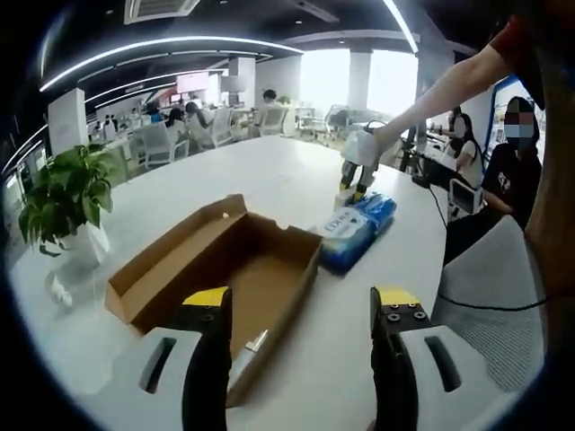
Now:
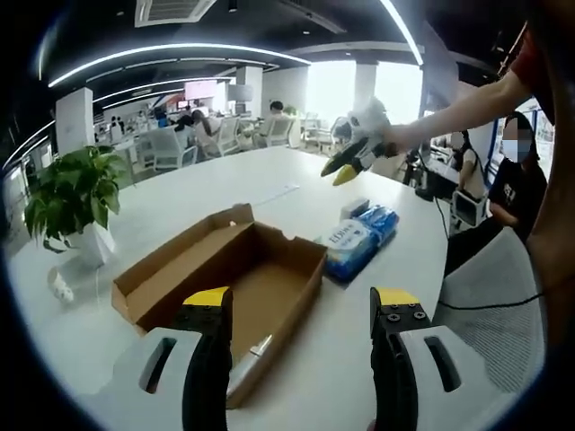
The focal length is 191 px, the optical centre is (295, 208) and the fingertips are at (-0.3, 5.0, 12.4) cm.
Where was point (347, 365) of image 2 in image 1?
[344, 358]
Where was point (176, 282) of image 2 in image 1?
[169, 277]
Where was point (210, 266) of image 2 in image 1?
[203, 259]
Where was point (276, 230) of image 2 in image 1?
[269, 220]
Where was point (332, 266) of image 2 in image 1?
[329, 255]
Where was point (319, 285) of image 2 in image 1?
[315, 276]
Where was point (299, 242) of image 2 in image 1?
[293, 232]
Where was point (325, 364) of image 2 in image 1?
[322, 358]
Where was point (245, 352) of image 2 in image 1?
[241, 348]
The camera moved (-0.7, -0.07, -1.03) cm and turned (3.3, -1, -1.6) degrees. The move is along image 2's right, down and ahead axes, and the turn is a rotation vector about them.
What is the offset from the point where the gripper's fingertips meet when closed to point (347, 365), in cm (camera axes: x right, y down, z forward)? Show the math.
Match in image 1: (344, 358)
Lens distortion: too large to triangulate
Depth: about 20.2 cm
Right of the camera: about 7.6 cm
Down from the camera: about 23.3 cm
From the fingertips = (right, down, depth) - fingertips = (7.6, 23.3, 20.2) - (-0.3, 5.0, 12.4) = (7.9, 18.3, 7.8) cm
If I closed now, would that point be between the fingertips? no
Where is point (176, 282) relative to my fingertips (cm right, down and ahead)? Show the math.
Match in image 1: (169, 277)
Lens distortion: too large to triangulate
Depth: about 21.7 cm
Right of the camera: about -17.0 cm
Down from the camera: about 10.6 cm
From the fingertips = (right, down, depth) - fingertips = (-17.0, 10.6, 21.7) - (-0.3, 5.0, 12.4) = (-16.7, 5.6, 9.3) cm
If I closed now, would that point be between the fingertips? no
